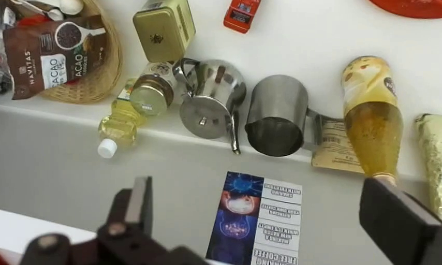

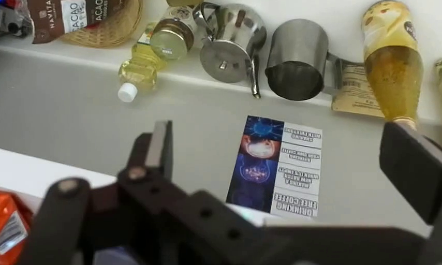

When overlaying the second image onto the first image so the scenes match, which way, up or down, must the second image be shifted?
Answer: down
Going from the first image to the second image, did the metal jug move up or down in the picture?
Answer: up
